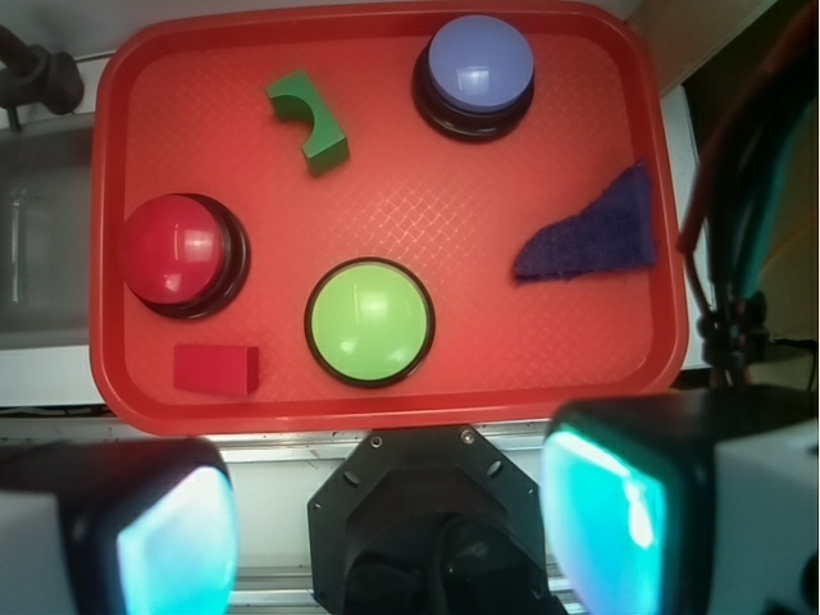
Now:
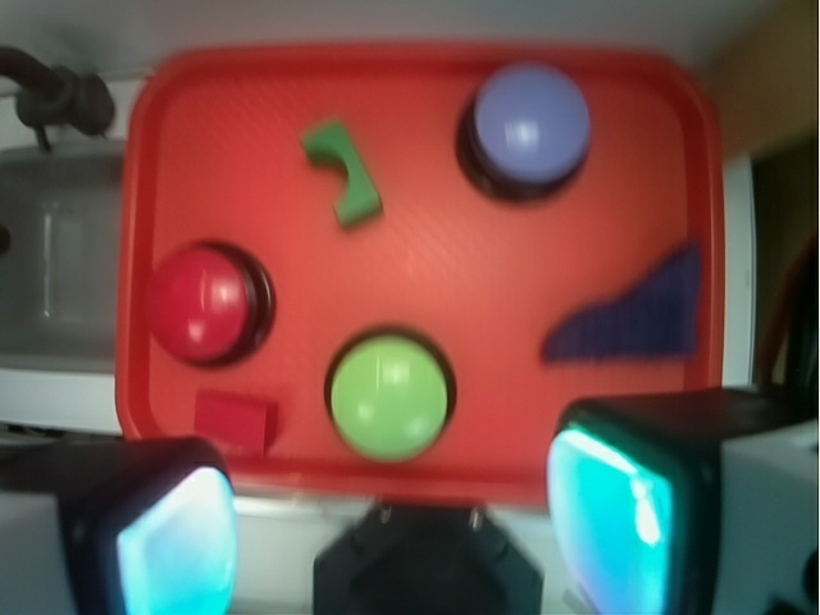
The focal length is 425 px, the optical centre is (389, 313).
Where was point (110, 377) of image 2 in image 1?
[84, 344]
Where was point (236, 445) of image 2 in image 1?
[218, 393]
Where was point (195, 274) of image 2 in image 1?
[167, 222]
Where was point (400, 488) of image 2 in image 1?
[388, 419]
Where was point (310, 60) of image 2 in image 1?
[271, 25]
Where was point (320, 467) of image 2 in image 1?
[307, 408]
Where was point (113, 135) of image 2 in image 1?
[82, 111]
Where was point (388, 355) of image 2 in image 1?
[365, 285]
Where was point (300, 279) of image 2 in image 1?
[273, 226]
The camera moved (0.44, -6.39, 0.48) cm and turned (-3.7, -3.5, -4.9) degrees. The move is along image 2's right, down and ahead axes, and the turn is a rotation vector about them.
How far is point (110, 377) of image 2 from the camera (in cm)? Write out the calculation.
Match in image 1: (84, 344)
Lens distortion: too large to triangulate
Depth by eye ≈ 31.6 cm
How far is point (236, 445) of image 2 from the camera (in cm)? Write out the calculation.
Match in image 1: (218, 393)
Lens distortion: small
With the camera's turn undone = (218, 393) rotated by (3.7, 3.5, 4.9) degrees = (244, 350)
Disparity in y = 350 - 445 = -95 px
Pixels from centre = 350 - 313 = 37 px
Depth = (focal length × move down - pixels from centre × move ahead) / disparity = (425 × (-6.39) - 37 × 0.48) / (-95) = (-2715.75 - 17.76) / (-95) = -2733.51 / (-95) = 28.8 cm
